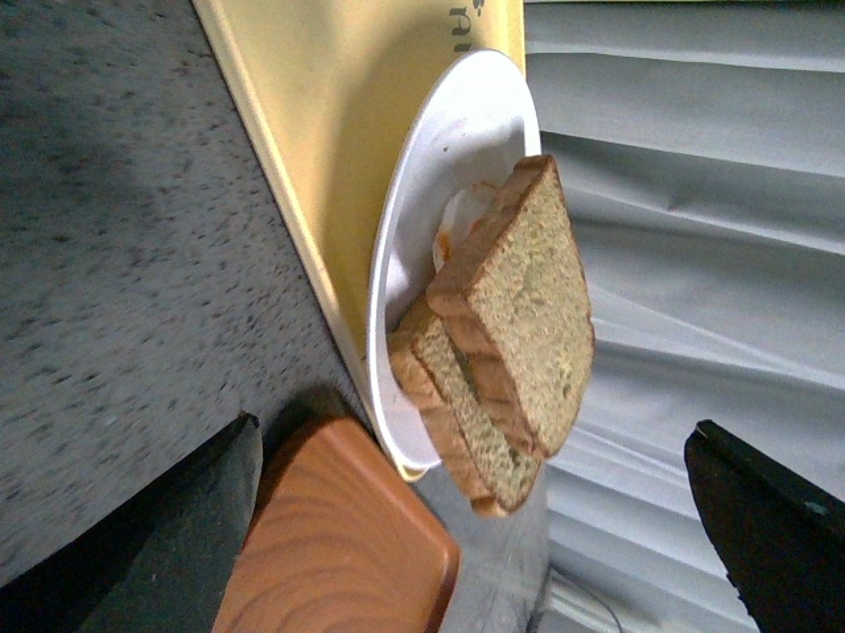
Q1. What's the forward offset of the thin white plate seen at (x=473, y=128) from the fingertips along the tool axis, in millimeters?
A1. 205 mm.

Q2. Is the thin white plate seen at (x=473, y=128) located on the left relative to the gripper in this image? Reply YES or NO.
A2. NO.

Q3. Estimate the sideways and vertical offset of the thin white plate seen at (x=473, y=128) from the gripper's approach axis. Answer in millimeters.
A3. Right: 18 mm, up: 22 mm.

